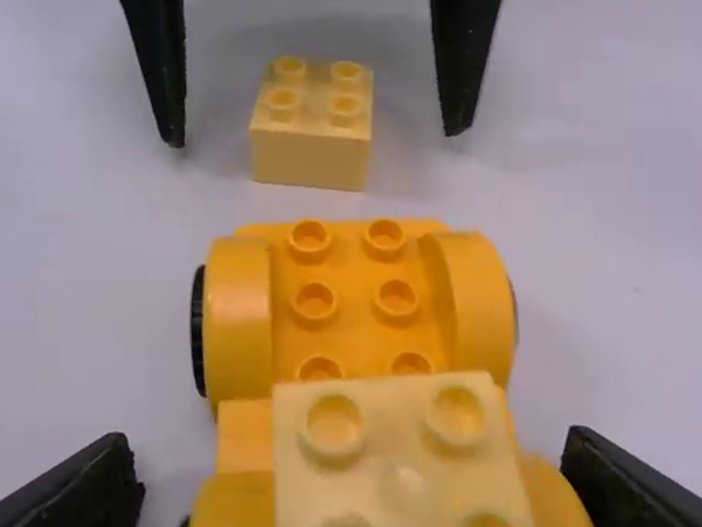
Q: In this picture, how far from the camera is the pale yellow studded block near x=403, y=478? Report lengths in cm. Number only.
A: 6.7
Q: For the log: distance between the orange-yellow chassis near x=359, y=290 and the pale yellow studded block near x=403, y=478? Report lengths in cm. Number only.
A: 4.8
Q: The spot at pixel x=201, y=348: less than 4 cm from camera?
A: No.
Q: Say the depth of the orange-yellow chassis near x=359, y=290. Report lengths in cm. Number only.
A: 10.9
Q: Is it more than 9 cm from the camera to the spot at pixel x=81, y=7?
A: Yes.
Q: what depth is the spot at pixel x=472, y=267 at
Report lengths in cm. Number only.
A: 10.2
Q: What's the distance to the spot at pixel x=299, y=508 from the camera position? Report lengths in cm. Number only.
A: 6.5
